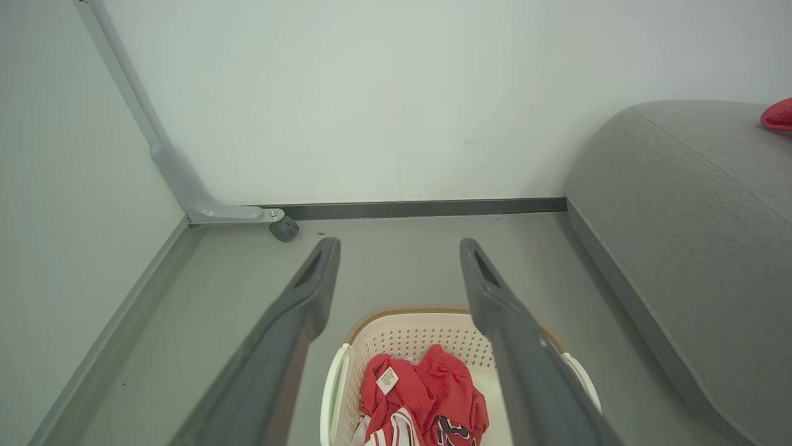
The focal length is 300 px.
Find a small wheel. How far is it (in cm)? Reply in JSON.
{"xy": [284, 228], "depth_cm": 67.5}
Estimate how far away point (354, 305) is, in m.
0.587
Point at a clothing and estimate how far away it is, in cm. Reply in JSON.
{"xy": [435, 398], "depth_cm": 41.4}
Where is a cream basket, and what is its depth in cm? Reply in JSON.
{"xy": [397, 332], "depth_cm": 44.5}
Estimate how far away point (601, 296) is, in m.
0.618
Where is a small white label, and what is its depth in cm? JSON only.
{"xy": [388, 378], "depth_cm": 44.9}
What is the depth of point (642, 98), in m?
0.594
